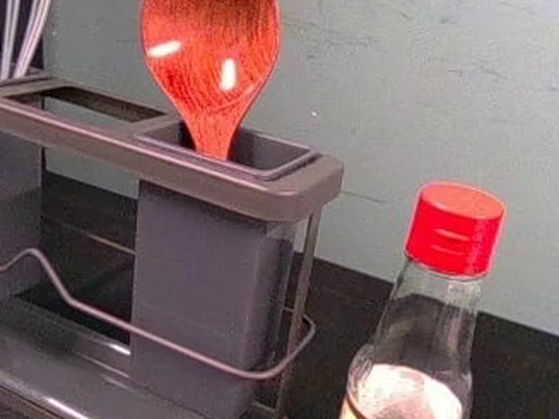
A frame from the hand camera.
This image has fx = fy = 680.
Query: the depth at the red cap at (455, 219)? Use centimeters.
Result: around 21.4 centimeters
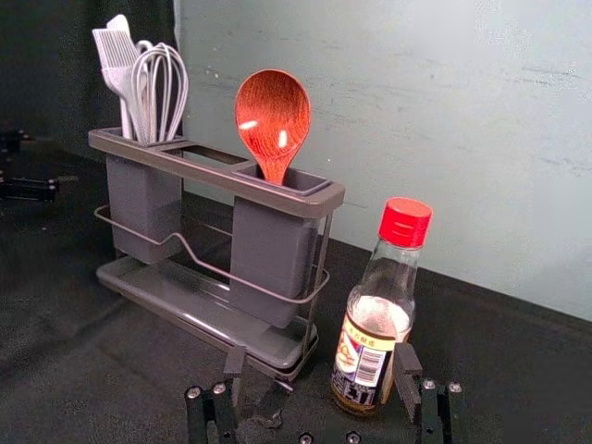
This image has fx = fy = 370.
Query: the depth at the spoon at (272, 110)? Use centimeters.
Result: around 28.8 centimeters
